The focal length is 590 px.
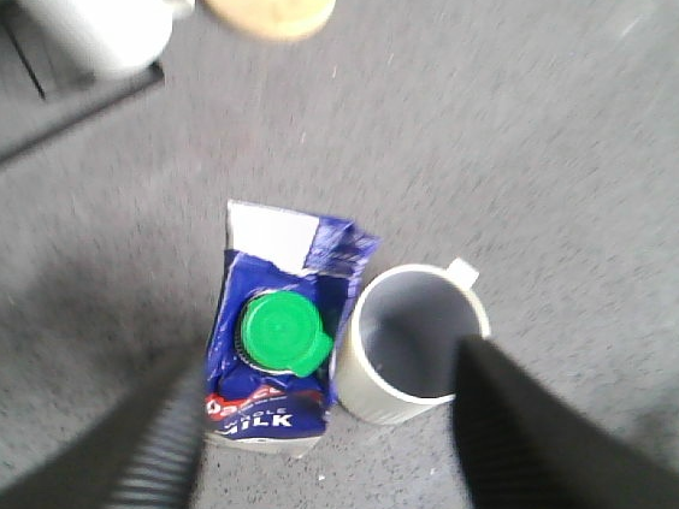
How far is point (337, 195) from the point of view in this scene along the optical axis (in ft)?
1.616

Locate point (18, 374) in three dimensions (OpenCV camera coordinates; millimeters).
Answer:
(-212, 79, 400)

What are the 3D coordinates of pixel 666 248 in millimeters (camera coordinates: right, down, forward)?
(283, -5, 513)

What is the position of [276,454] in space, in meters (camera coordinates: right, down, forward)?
(-0.042, 0.134, 0.405)

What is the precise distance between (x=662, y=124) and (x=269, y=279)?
490 mm

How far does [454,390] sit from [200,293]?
13.89 inches

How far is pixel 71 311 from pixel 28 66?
0.690 feet

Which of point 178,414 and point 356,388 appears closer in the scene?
point 178,414

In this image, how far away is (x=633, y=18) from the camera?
2.049 ft

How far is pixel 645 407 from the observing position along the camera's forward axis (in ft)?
1.476

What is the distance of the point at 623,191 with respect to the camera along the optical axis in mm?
532

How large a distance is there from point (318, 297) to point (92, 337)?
233mm

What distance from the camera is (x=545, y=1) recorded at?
61.4 cm

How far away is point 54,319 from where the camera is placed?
41.8cm

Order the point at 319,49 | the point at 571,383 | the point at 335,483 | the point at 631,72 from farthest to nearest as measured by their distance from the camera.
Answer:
1. the point at 631,72
2. the point at 319,49
3. the point at 571,383
4. the point at 335,483

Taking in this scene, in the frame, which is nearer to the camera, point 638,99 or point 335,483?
point 335,483

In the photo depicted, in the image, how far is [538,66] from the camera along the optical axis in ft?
1.897

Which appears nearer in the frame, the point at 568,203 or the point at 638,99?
the point at 568,203

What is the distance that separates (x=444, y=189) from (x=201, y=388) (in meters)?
0.423

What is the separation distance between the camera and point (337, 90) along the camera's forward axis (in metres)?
0.532

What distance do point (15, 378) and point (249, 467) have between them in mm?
165

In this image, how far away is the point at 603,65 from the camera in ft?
1.940

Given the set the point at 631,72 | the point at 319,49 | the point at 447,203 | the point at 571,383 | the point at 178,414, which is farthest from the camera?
the point at 631,72
